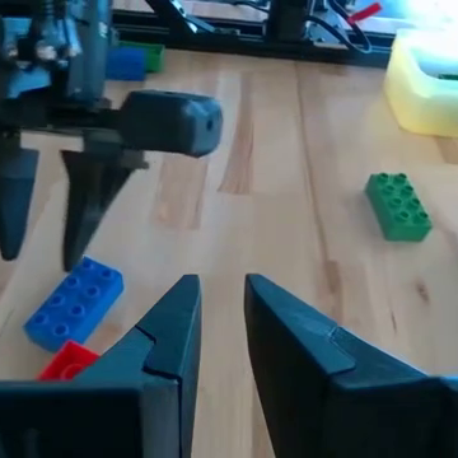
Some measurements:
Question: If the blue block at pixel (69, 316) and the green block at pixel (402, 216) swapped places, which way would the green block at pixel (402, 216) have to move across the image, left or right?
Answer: Left

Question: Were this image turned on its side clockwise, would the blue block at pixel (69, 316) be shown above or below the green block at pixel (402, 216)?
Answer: Above

